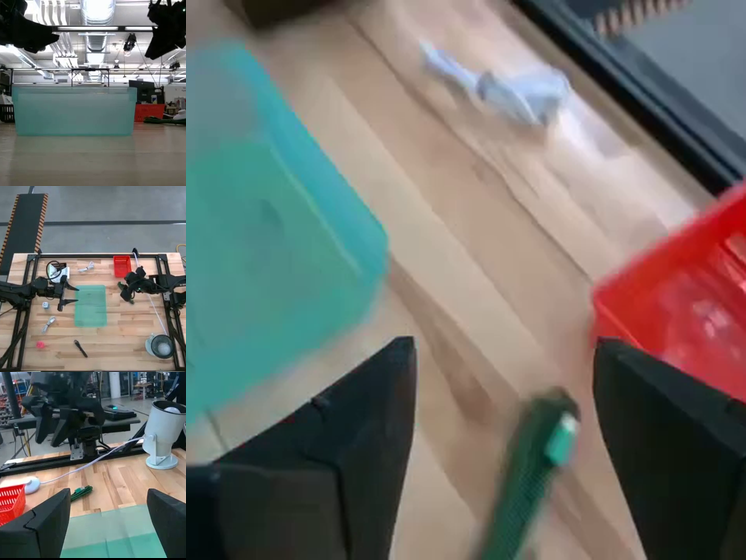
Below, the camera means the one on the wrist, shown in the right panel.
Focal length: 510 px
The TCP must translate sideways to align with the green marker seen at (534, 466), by 1.0 inches right.
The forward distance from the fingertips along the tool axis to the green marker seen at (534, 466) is 4.6 inches.
